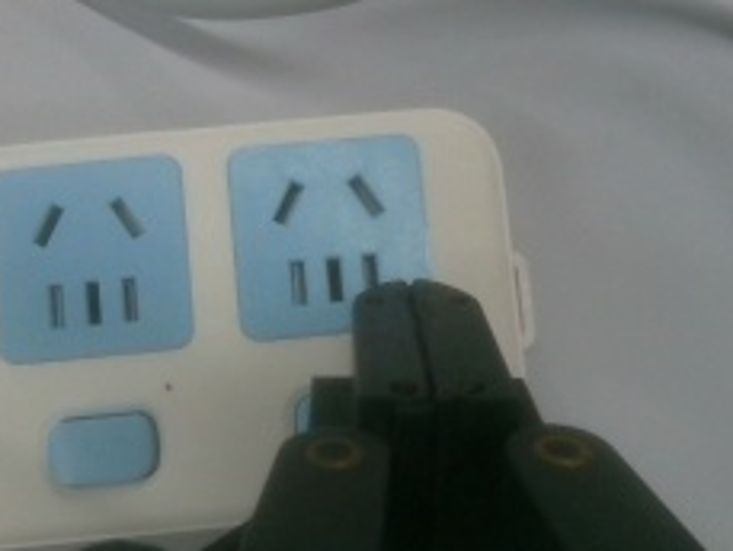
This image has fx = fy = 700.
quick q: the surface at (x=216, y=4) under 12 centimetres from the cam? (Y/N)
N
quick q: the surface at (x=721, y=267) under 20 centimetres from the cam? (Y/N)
Y
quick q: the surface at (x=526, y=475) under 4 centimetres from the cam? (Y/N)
N
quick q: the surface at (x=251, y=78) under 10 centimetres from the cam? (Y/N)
N
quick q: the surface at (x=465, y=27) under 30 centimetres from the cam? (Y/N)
Y
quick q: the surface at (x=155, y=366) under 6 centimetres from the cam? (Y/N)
N
